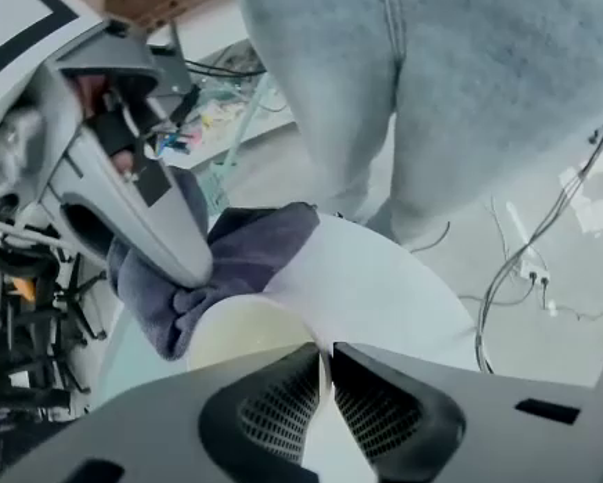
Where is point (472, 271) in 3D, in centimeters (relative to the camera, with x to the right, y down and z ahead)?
(72.4, 13.2, 71.9)

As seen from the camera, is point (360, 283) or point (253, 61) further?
point (253, 61)

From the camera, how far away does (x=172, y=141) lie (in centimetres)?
94.6

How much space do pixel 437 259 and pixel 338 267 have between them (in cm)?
79.1

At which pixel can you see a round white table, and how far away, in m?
(381, 299), 0.170 m

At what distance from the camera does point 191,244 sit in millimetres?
103

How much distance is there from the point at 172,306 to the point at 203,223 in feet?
0.186

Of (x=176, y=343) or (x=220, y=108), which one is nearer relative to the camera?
(x=176, y=343)

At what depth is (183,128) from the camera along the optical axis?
3.092 ft

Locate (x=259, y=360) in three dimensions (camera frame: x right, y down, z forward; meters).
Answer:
(-0.020, 0.055, 0.089)

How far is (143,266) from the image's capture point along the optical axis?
10.2 cm

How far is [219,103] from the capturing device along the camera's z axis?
91.3 centimetres

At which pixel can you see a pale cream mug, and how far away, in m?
(242, 335), 0.132 m

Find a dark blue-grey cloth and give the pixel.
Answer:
(242,248)

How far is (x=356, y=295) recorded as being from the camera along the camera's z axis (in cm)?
17.5

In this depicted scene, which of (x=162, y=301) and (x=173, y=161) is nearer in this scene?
(x=162, y=301)

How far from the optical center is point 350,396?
0.300 feet

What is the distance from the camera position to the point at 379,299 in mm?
170

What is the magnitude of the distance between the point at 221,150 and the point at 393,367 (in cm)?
103.1

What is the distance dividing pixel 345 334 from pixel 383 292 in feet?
0.163
